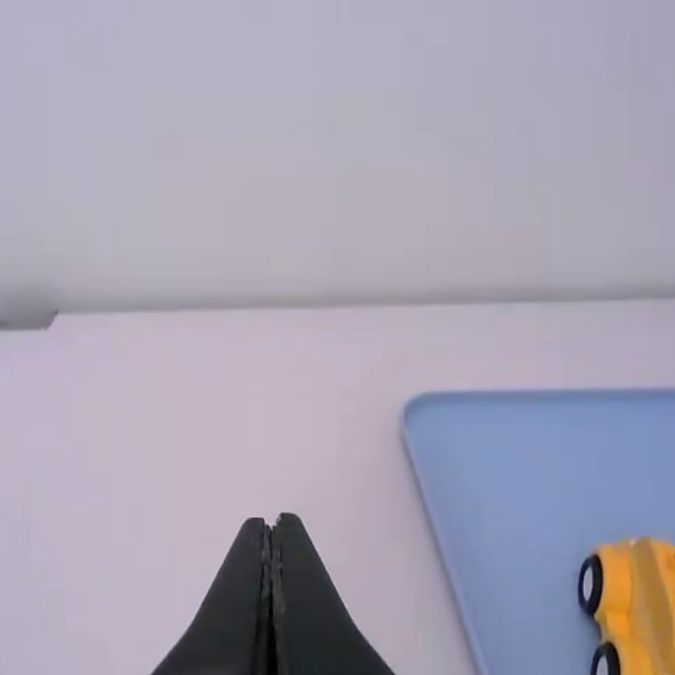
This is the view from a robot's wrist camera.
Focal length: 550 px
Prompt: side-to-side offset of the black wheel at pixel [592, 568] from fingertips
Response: 16.4 cm to the right

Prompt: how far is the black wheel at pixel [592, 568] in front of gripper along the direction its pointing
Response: 13.3 cm

